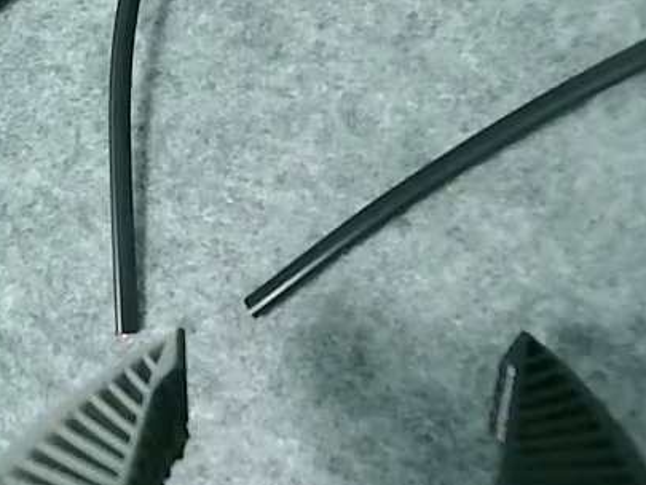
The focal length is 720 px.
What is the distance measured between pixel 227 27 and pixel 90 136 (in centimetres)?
4.1

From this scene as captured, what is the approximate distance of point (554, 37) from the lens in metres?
0.140

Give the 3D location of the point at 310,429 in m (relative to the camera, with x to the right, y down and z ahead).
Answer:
(-0.003, 0.037, 0.144)

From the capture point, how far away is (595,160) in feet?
0.445

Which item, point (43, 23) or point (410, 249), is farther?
point (43, 23)

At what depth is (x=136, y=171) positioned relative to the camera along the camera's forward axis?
0.525 feet

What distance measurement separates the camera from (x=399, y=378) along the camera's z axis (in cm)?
14.0

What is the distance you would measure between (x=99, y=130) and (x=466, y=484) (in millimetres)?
109

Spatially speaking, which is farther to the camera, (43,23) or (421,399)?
(43,23)

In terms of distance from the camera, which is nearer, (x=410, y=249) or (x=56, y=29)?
(x=410, y=249)

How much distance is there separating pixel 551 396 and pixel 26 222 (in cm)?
12.1

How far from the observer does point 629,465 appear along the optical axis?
9.5 centimetres

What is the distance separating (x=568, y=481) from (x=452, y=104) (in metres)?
0.076

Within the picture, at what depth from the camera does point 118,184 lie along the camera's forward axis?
6.08 inches

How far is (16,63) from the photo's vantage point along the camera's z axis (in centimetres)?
17.2

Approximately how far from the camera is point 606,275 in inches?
5.24

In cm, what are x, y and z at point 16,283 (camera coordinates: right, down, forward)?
(-7.2, 1.0, 16.5)

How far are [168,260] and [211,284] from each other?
0.038 ft

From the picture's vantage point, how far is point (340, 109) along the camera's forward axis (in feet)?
0.489

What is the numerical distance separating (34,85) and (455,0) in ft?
0.328

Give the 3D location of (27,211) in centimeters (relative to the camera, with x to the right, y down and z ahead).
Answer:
(-7.0, -0.7, 16.6)
